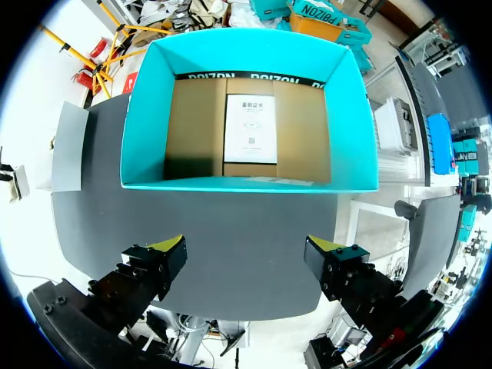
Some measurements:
Determine whether the white paper label located at <250, 115> is narrower than 0.3 meters.

Yes.

Along the viewing direction, how far away is the white paper label located at <250, 115>? (Unit: metres) Digits only.

0.347

